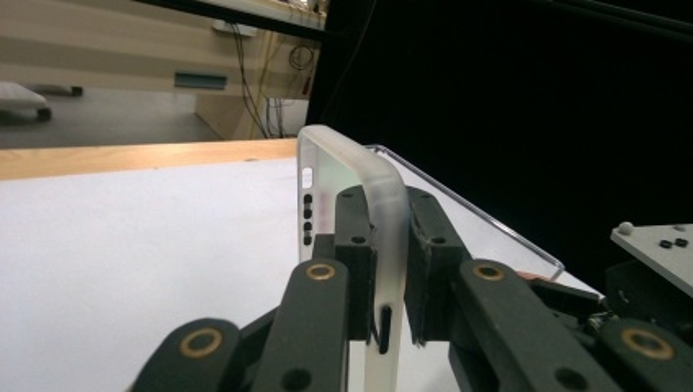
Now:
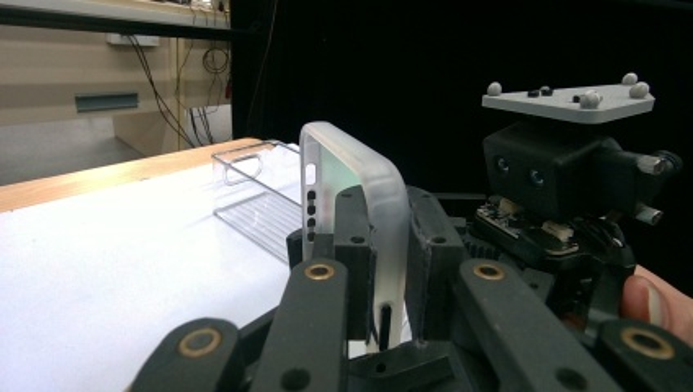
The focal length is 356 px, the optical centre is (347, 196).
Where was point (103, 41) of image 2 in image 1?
[210, 26]
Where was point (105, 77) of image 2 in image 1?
[203, 58]
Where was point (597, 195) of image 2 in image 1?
out of view
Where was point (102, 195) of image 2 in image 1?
[221, 168]
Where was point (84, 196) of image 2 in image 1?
[207, 166]
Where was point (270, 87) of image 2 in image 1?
[349, 90]
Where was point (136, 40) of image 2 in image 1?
[238, 28]
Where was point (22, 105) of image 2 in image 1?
[132, 73]
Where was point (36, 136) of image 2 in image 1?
[130, 101]
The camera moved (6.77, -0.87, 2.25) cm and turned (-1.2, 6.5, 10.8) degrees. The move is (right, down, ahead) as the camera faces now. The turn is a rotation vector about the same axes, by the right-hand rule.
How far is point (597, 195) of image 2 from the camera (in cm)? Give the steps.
In image 1: out of view, so can't triangulate
Estimated depth: about 13.1 cm
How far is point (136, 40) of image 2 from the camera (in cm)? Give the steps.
In image 1: (238, 28)
Lens distortion: small
With the camera's turn undone = (238, 28) rotated by (1.2, -6.5, -10.8) degrees = (158, 39)
Disparity in x = 158 - 136 = 22 px
Pixels from centre = 158 - 347 = -189 px
Depth = (focal length * move right - pixels from centre * move ahead) / disparity = (356 * 6.77 - (-189) * 2.25) / 22 = (2410.12 - (-425.25)) / 22 = 2835.37 / 22 = 128.9 cm
